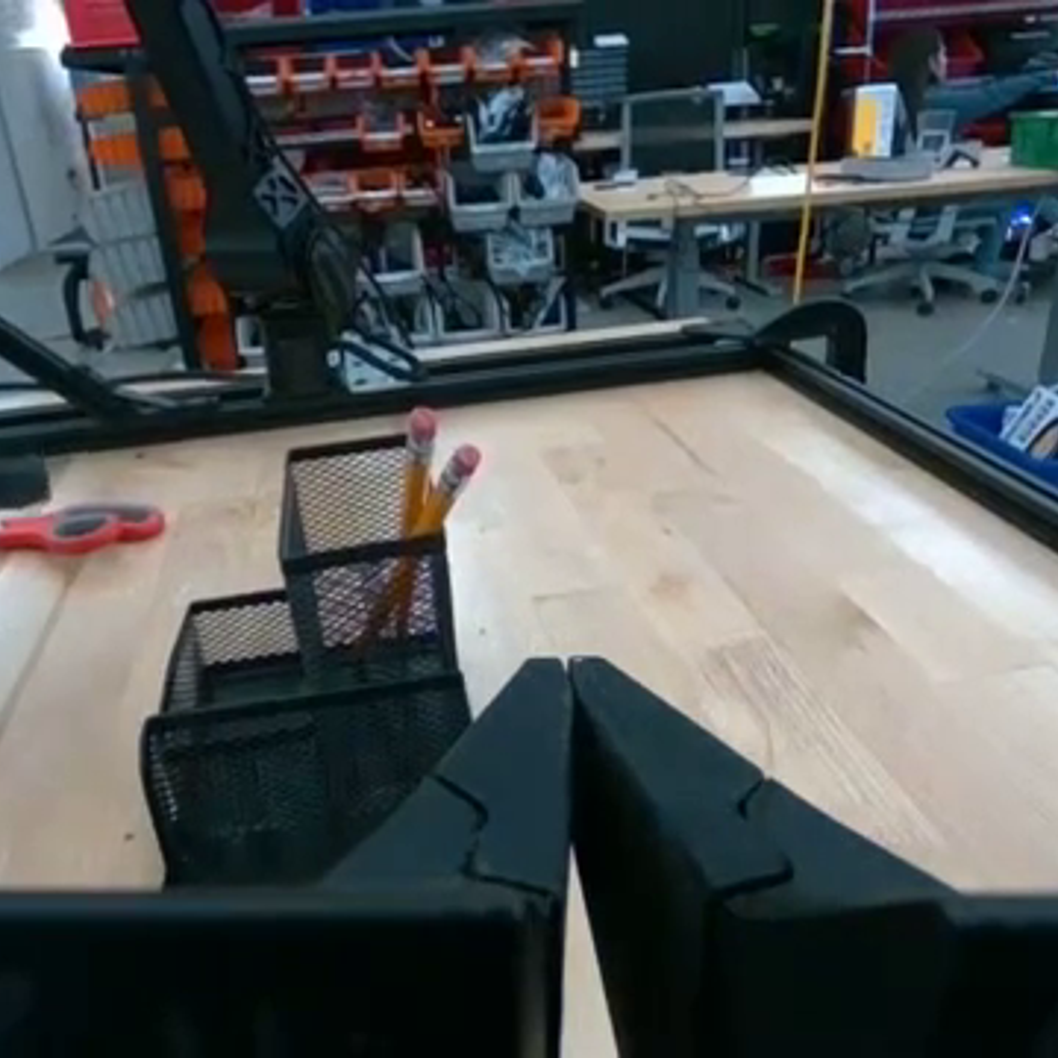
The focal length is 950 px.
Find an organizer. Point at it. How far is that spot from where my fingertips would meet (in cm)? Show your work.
Where the fingertips would meet: pixel (562, 694), depth ≈ 10.9 cm
Organizer: pixel (351, 559), depth ≈ 30.6 cm
Ahead = object depth - fingertip depth = 30.6 - 10.9 = 19.7 cm
Right of the fingertips ≈ -4.8 cm
Down from the fingertips ≈ -1.0 cm
Straight-line distance = √(ahead² + right² + down²) = √(19.7² + (-4.8)² + (-1.0)²) = 20.3 cm
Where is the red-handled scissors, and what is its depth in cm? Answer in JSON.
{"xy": [83, 527], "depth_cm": 55.6}
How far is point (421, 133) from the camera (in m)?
2.137
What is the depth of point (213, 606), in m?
0.402
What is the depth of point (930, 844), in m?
0.302
